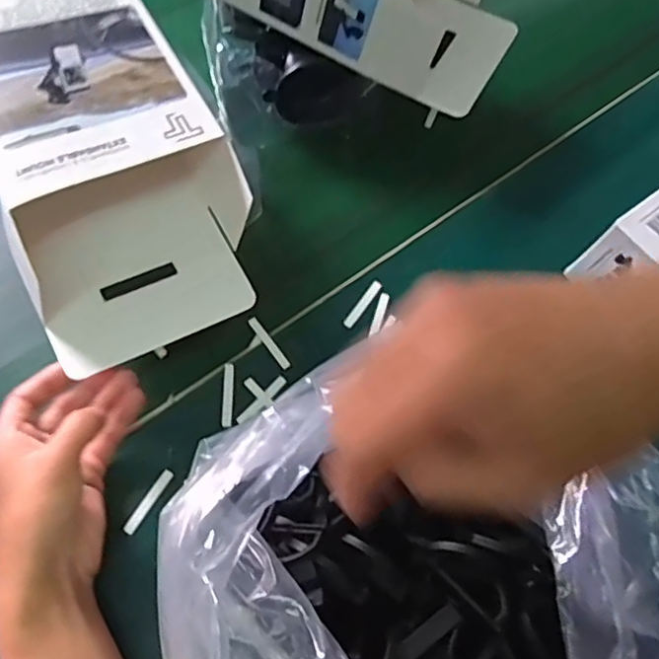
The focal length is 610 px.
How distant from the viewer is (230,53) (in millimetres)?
525

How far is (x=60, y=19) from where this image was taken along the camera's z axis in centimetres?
37.7

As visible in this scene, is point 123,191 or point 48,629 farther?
point 123,191

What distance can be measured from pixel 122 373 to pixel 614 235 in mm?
353

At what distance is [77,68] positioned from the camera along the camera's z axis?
0.363 m

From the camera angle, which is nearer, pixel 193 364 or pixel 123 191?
pixel 123 191

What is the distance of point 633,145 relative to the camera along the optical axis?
80.1 centimetres

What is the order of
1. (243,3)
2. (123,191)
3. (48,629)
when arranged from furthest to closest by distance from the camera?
(243,3)
(123,191)
(48,629)

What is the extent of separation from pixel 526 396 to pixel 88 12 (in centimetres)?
37.2

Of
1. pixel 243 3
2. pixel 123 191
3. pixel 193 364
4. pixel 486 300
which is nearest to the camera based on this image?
pixel 486 300

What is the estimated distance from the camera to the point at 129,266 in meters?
0.392

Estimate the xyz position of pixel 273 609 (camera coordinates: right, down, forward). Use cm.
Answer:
(-2.6, 12.8, 27.1)

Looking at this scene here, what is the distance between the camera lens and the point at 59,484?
0.316m

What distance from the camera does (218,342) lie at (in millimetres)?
440

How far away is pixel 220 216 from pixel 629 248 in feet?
0.939

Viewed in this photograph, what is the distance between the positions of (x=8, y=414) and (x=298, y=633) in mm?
216

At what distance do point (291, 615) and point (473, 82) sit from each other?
0.434m

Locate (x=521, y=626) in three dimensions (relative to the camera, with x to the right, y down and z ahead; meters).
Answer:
(0.098, 0.153, 0.315)

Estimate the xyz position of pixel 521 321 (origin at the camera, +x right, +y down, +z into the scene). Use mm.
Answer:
(56, -2, 183)

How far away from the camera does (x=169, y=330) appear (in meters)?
0.389

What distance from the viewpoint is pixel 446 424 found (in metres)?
0.181

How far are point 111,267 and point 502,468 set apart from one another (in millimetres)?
293

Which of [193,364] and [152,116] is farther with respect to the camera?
[193,364]
